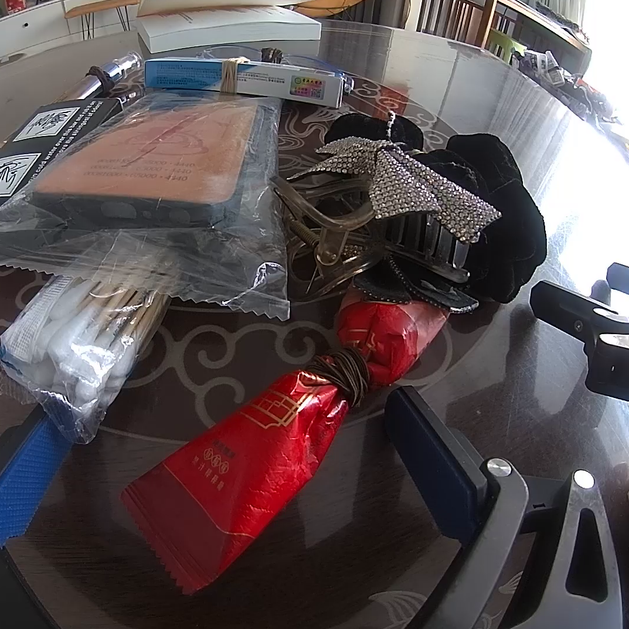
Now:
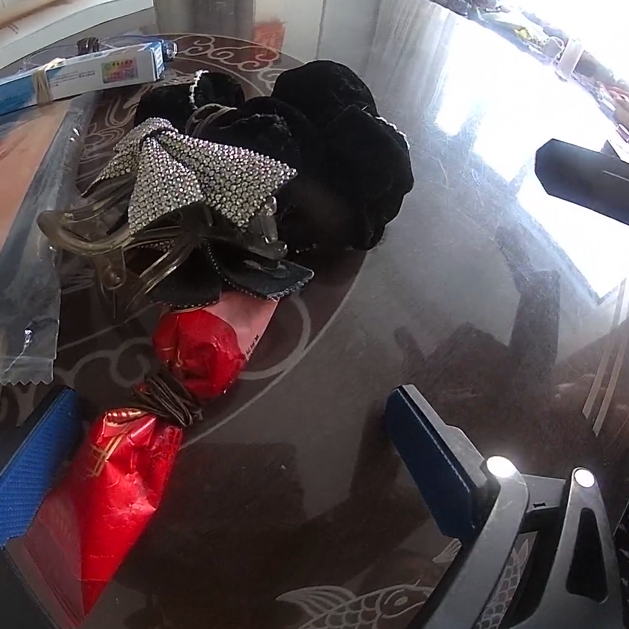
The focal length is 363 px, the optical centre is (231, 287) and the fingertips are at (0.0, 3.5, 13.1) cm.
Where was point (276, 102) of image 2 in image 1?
[460, 158]
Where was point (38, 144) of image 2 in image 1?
[244, 123]
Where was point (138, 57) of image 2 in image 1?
[328, 81]
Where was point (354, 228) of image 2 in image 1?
[497, 282]
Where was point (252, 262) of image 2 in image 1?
[427, 283]
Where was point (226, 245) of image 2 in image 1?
[412, 261]
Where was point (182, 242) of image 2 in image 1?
[371, 249]
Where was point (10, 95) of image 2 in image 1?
[192, 74]
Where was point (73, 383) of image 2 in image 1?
[234, 345]
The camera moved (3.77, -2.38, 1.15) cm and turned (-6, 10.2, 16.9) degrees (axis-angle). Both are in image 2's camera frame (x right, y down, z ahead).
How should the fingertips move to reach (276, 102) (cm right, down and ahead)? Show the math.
In image 1: (460, 158)
Lens distortion: too large to triangulate
Depth by eye ≈ 12.2 cm
Right of the camera ≈ 1.7 cm
Down from the camera ≈ -6.9 cm
From the fingertips = (right, down, depth) − fingertips = (1.7, -6.9, 12.2) − (0.0, 3.5, 13.1) = (1.7, -10.4, -0.9) cm
Between the fingers? no
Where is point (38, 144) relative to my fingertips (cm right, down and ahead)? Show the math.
In image 1: (244, 123)
Lens distortion: too large to triangulate
Depth by eye ≈ 14.0 cm
Right of the camera ≈ -8.8 cm
Down from the camera ≈ -6.6 cm
From the fingertips = (right, down, depth) − fingertips = (-8.8, -6.6, 14.0) − (0.0, 3.5, 13.1) = (-8.8, -10.1, 0.9) cm
Between the fingers? no
